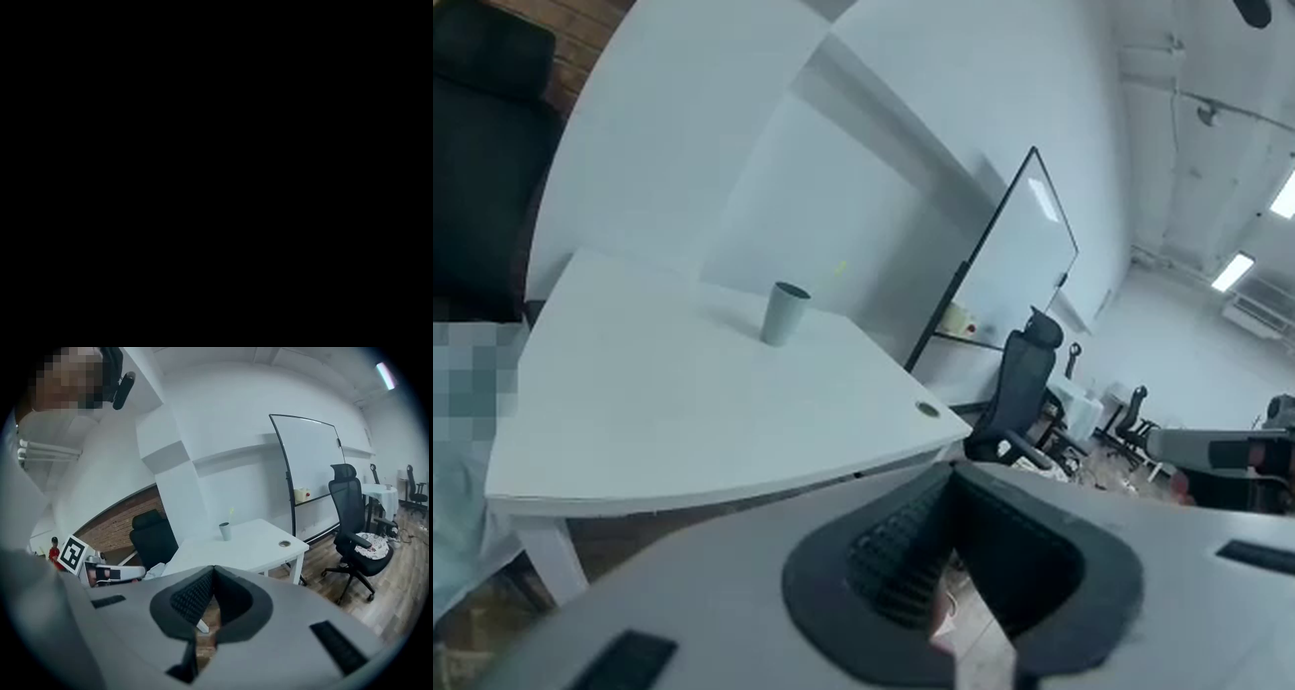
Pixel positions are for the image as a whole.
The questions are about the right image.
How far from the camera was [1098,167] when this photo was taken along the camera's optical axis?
4.998ft

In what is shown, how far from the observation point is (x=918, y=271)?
54.43 inches

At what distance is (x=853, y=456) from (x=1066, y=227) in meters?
1.720

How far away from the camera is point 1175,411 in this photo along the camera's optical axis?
284.7cm

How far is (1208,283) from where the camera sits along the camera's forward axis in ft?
7.718

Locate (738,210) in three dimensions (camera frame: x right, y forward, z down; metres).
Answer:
(-0.396, 0.866, -0.396)

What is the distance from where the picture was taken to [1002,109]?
91.4 centimetres

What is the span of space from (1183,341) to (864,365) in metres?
5.116

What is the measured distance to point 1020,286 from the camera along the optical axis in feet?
4.586

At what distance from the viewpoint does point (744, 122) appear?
1.935ft

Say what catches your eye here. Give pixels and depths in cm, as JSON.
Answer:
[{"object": "cup", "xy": [787, 309], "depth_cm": 60.0}]

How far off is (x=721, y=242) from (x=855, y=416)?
0.705 metres

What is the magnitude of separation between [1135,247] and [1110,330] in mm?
1392

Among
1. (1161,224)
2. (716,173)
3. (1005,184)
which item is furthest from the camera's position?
(1161,224)

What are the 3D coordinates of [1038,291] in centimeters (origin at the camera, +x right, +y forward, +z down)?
(103.6, 155.8, -31.8)

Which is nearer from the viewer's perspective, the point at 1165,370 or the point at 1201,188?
the point at 1201,188

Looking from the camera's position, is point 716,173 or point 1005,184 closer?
point 716,173

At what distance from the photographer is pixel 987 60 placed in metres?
0.758
